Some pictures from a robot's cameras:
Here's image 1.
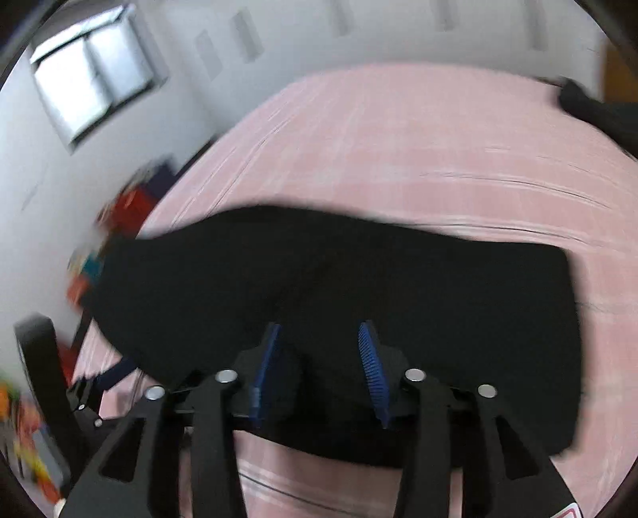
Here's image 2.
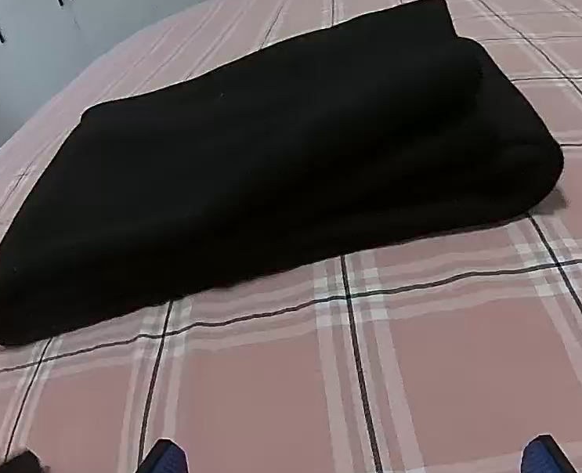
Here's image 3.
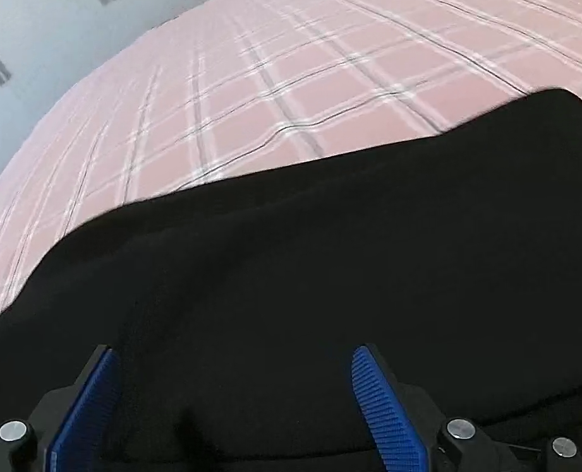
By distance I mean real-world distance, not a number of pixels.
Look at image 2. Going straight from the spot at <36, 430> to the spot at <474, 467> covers 15.1 cm.
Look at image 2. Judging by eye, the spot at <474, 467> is 10.3 cm from the camera.
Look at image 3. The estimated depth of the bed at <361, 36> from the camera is 34.0 cm.
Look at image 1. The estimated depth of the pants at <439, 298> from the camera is 17.7 cm.
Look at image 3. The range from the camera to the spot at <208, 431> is 13.3 cm.
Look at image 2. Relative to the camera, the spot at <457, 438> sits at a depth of 11.1 cm.
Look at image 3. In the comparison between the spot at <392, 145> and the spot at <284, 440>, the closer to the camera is the spot at <284, 440>.
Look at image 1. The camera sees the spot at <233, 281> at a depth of 23.7 cm.
